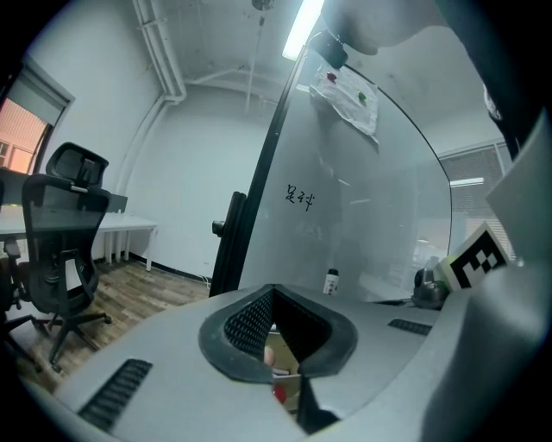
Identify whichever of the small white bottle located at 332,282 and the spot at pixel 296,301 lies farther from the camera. I'd go with the small white bottle located at 332,282.
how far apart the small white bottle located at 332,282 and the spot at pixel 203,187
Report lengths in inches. Best guess: 81.0 in.
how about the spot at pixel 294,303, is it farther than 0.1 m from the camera no
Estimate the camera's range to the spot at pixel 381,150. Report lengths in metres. About 0.242 m from the camera.
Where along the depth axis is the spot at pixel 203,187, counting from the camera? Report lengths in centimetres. Somewhere near 178.2 cm.
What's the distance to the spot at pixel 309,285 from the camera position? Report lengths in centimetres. Depth: 20.3 cm.
